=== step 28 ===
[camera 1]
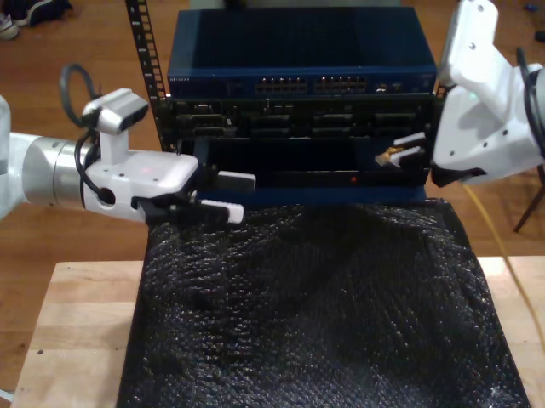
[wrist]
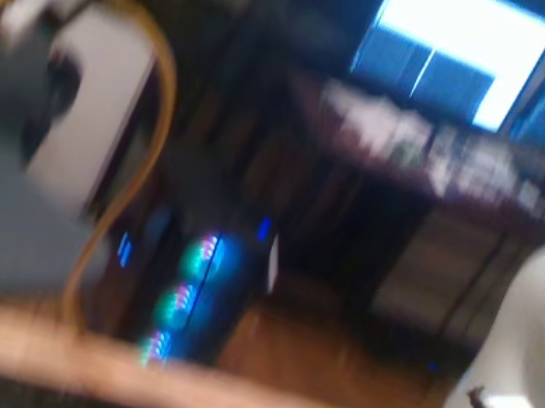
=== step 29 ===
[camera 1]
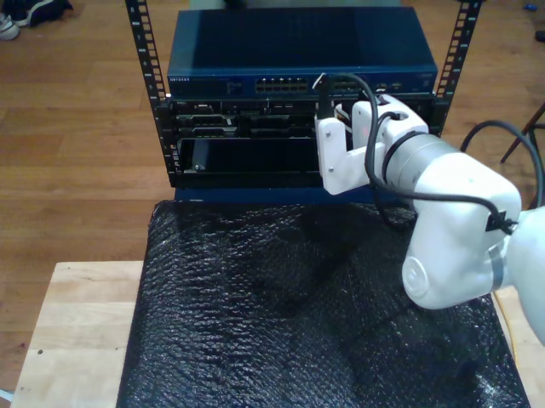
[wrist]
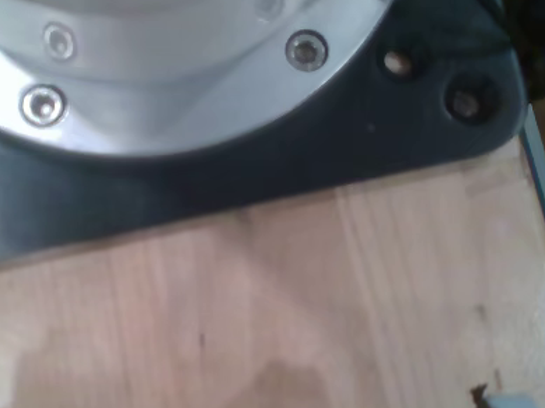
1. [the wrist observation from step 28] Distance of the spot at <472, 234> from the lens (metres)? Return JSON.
{"answer_m": 2.71}
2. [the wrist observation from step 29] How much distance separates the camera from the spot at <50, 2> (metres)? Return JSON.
{"answer_m": 0.10}
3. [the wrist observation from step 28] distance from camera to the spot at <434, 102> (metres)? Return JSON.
{"answer_m": 2.37}
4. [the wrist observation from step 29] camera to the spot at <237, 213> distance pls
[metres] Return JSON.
{"answer_m": 0.19}
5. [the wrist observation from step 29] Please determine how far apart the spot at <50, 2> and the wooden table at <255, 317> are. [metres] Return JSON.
{"answer_m": 0.10}
